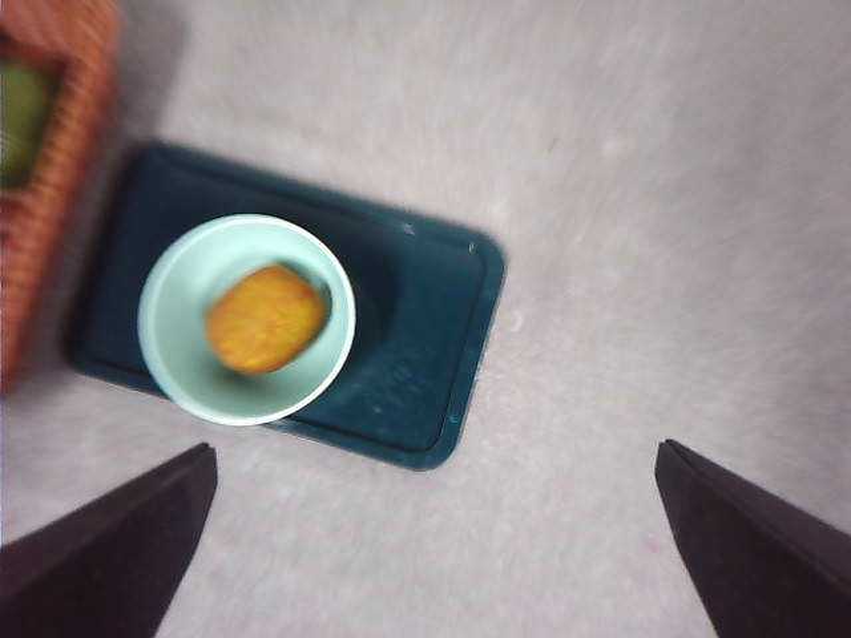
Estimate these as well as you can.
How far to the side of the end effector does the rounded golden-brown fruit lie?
left 9.8 cm
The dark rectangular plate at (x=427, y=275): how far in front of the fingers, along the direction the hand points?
around 28.3 cm
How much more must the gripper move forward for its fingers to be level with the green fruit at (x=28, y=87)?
around 27.7 cm
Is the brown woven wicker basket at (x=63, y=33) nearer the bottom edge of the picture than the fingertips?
no
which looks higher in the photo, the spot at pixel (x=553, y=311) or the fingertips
the spot at pixel (x=553, y=311)
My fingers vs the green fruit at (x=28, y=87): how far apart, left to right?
left 24.2 cm
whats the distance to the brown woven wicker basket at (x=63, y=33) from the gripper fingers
around 41.7 cm
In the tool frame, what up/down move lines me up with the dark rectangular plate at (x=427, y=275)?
down 4.8 cm
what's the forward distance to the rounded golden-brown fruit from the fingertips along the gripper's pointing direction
around 22.7 cm
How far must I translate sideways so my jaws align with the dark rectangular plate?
left 0.6 cm
